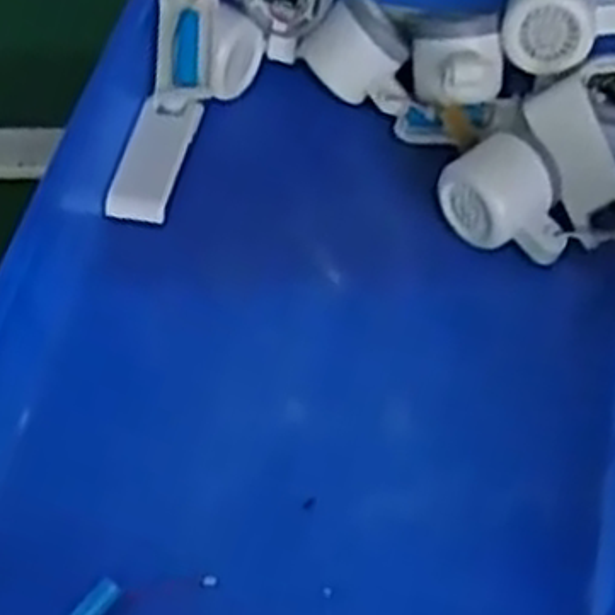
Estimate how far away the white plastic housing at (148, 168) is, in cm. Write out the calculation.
Endpoints: (186, 102), (142, 223)
True size ≈ 8.4 cm
Size in pixels = sqrt((186 - 142)^2 + (223 - 102)^2) = 129 px
Focal length ≈ 1200 px
Distance = focal length * true size / size in pixels = 1200 * 8.4 / 129 = 78.1 cm
